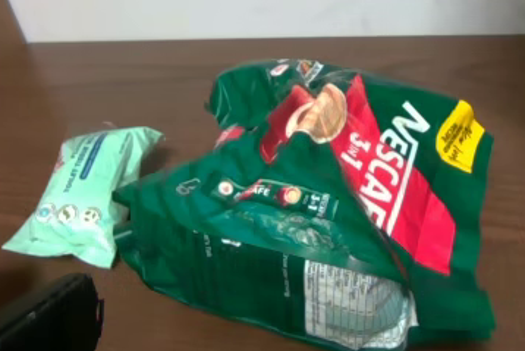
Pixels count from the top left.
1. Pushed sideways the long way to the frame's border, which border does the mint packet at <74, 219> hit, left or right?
Right.
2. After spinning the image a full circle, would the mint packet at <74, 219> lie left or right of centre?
Left.
